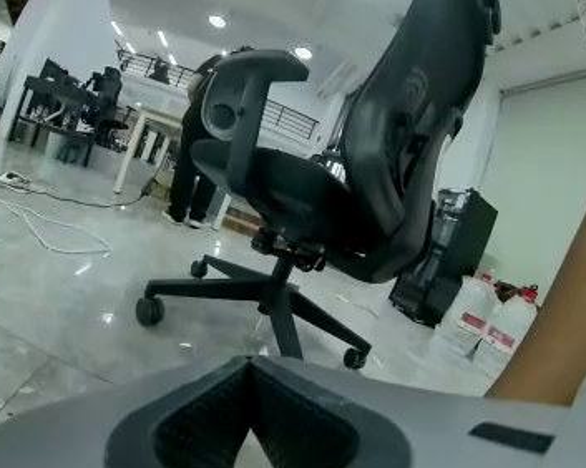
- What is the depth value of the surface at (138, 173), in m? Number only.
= 2.673
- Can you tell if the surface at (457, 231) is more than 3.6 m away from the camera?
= No
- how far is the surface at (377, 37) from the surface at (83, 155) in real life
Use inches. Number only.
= 161.9
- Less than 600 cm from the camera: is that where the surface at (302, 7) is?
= Yes
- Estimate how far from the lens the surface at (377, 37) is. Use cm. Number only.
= 280.1
